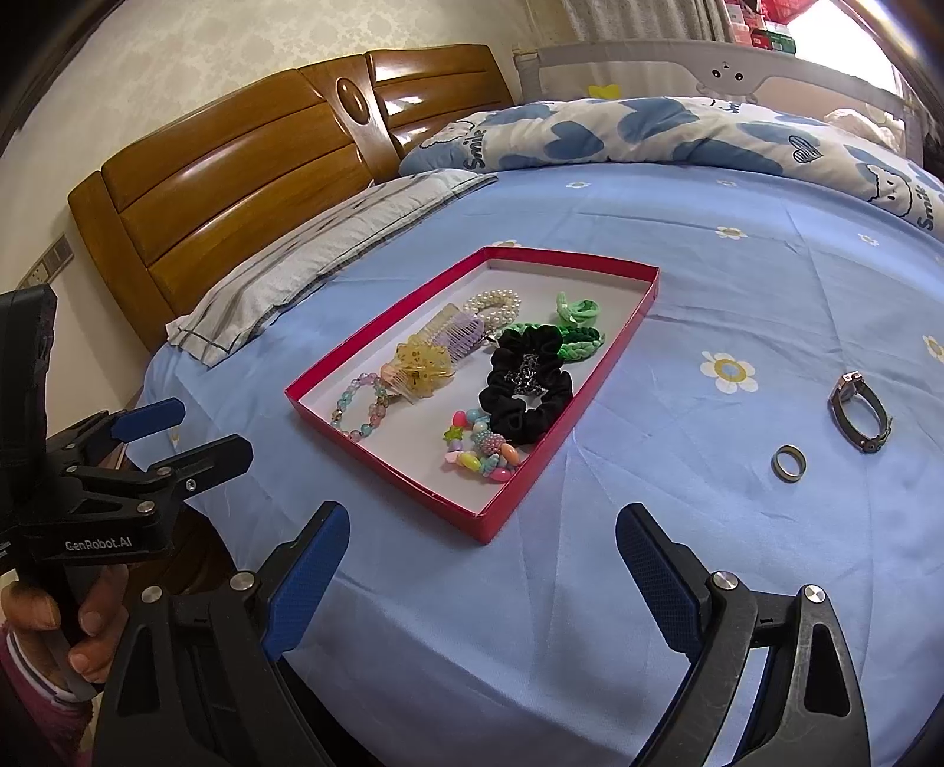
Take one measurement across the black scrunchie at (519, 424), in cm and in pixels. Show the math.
True span ≈ 5.7 cm
Opposite edges: (481, 391), (571, 380)
Span in the image = sqrt((571 - 481)^2 + (391 - 380)^2) = 91 px
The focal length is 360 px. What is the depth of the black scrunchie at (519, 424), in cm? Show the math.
Depth = focal length * true span / span in the image = 360 * 5.7 / 91 = 22.5 cm
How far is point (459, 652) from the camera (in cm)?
13.6
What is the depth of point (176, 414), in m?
0.184
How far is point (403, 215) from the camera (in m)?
0.650
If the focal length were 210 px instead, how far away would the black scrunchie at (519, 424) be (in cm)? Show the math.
Depth = focal length * true span / span in the image = 210 * 5.7 / 91 = 13.2 cm
